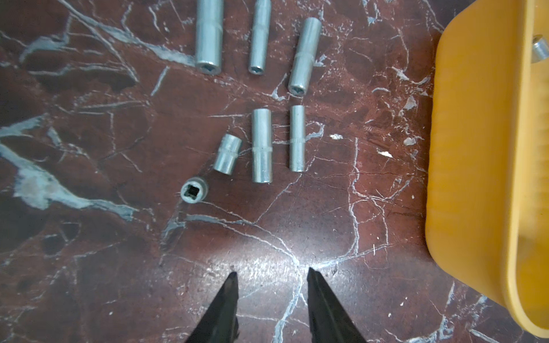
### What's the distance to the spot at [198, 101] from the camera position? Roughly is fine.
0.13 m.

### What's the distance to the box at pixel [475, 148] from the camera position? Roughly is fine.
0.13 m.

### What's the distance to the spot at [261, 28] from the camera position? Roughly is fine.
0.13 m.

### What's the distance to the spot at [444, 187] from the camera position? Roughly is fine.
0.15 m.

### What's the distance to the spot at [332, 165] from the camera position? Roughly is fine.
0.16 m.

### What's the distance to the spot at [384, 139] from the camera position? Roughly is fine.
0.17 m.

